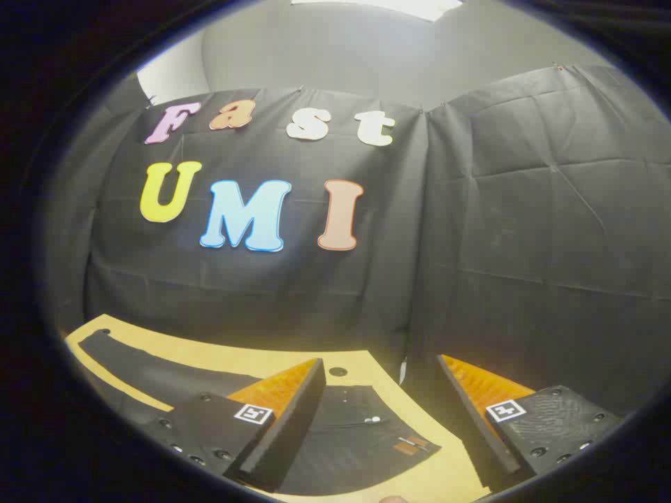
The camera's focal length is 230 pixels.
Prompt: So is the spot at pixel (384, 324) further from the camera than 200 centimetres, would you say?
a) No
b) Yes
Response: a

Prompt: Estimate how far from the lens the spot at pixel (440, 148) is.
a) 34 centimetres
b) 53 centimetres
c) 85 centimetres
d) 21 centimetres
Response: c

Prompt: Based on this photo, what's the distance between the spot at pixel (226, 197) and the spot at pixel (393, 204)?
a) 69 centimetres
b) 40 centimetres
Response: a

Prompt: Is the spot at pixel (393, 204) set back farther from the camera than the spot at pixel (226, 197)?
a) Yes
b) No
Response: a

